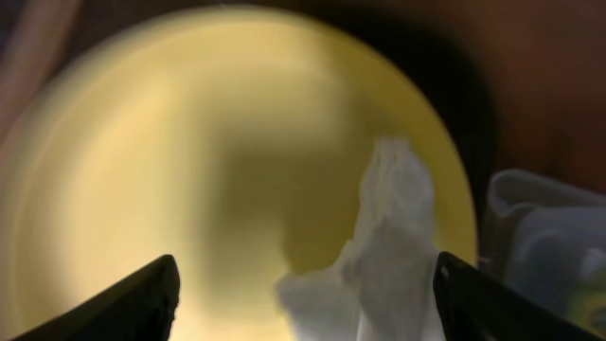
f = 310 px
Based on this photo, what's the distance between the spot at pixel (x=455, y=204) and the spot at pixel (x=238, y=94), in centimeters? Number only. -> 10.8
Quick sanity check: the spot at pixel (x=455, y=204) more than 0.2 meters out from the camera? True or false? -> False
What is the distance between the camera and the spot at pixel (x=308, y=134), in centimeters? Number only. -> 14.3
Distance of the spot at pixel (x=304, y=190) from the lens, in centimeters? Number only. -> 14.1
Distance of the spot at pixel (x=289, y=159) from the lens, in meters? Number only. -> 0.142
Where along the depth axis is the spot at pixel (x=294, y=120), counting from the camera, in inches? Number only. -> 5.6
